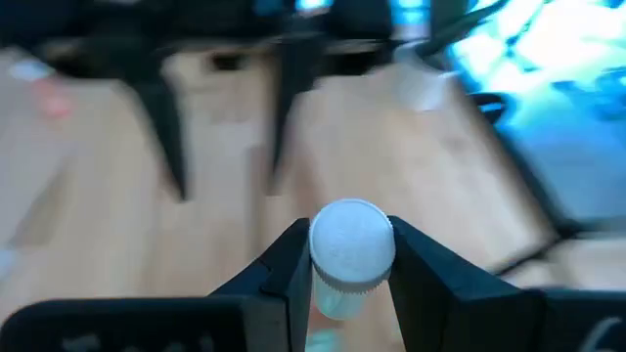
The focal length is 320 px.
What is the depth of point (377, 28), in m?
0.18
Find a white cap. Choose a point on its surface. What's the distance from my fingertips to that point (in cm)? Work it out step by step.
Where the fingertips would meet: at (350, 231), depth ≈ 10.9 cm
White cap: at (350, 231), depth ≈ 9.0 cm
Forward = object depth − fingertip depth = 9.0 − 10.9 = -1.9 cm
Right of the fingertips ≈ -0.2 cm
Down from the fingertips ≈ -0.3 cm
Straight-line distance = √(forward² + right² + down²) = √((-1.9)² + (-0.2)² + (-0.3)²) = 1.9 cm
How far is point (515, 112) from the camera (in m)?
0.62
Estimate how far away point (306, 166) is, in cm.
41.6
